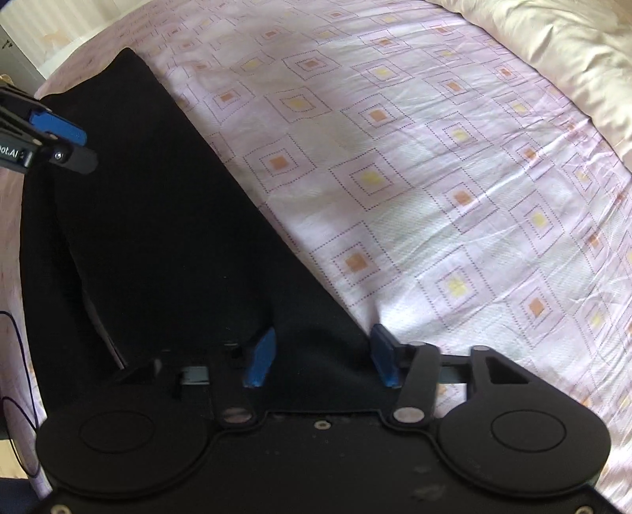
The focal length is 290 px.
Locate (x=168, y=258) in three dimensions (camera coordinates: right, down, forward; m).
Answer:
(-0.101, -0.005, 0.172)

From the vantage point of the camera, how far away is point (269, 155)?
0.177 m

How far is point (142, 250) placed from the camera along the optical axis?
17.7 cm

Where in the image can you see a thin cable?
(23,411)

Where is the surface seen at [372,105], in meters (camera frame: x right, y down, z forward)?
(0.033, -0.109, 0.177)

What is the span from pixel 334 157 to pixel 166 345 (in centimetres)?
15.3

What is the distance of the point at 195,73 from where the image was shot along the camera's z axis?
231 mm

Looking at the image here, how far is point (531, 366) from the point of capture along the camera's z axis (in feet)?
0.391

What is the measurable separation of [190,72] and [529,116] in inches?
12.39

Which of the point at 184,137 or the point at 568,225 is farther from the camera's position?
the point at 184,137

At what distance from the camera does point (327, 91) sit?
187mm

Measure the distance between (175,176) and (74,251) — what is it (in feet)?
0.386

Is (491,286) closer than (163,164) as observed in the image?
Yes

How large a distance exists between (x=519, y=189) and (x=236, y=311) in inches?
7.08

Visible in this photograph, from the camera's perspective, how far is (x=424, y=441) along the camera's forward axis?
49 mm

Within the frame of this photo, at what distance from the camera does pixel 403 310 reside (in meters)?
0.138

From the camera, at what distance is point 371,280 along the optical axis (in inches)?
5.68

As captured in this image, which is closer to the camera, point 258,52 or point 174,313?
point 174,313
